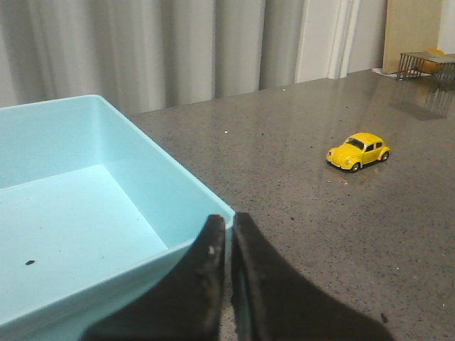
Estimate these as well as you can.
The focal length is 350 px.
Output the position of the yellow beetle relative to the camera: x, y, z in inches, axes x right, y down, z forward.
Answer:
[7.8, -0.4, 20.3]
